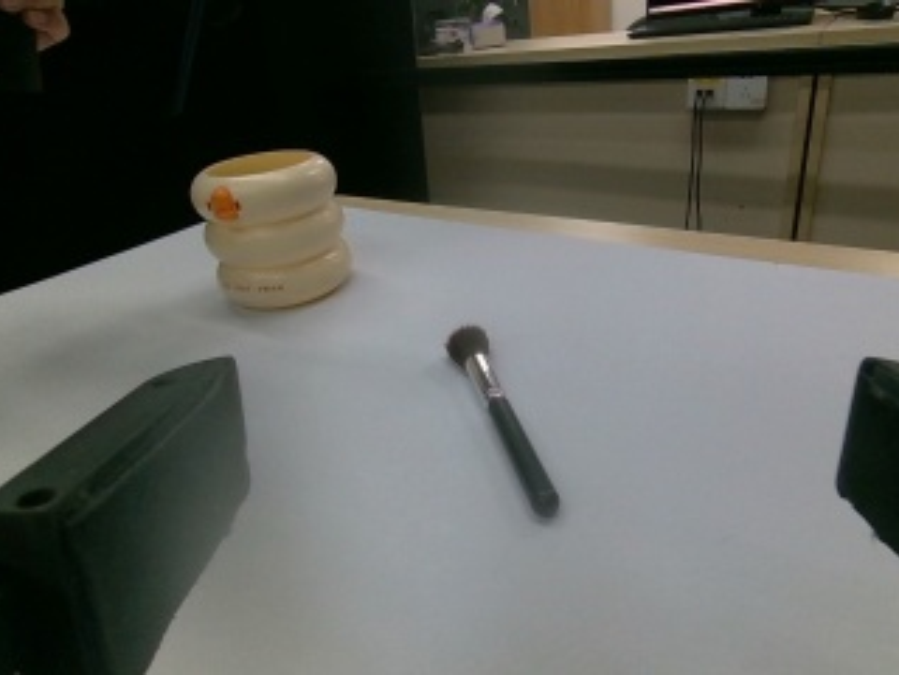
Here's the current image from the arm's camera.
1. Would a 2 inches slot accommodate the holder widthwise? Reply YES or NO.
NO
